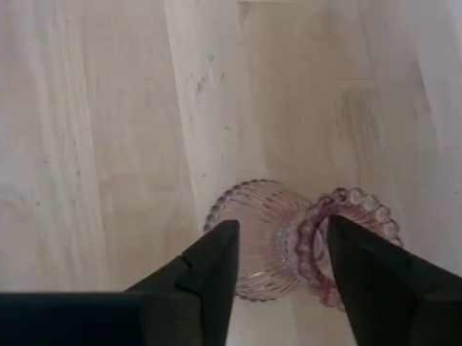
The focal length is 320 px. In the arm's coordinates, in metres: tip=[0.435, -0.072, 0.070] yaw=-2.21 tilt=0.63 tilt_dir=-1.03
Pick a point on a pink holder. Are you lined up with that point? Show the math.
Pink holder: at (279, 235)
Where the gripper would land if lowered straight down: (244, 233)
Gap right in the image ≈ 0.018 m
Gap up in the image ≈ 0.000 m
Image right, in the arm's axes = (cos(yaw), sin(yaw)) = (cos(-2.21), sin(-2.21)) = (-0.597, -0.803)
Image up, in the arm's axes = (-sin(yaw), cos(yaw)) = (0.803, -0.597)
Move = gap right × image right + gap up × image up = 0.018 × (-0.597, -0.803) + 0.000 × (0.803, -0.597) = (-0.011, -0.014) m
Goal = tip + move = (0.435, -0.072) + (-0.011, -0.014) = (0.424, -0.086) m
Distance to move = √((-0.011)² + (-0.014)²) = 0.018 m
Lined up (within 0.02 m)? 0.018 < 0.02, so yes
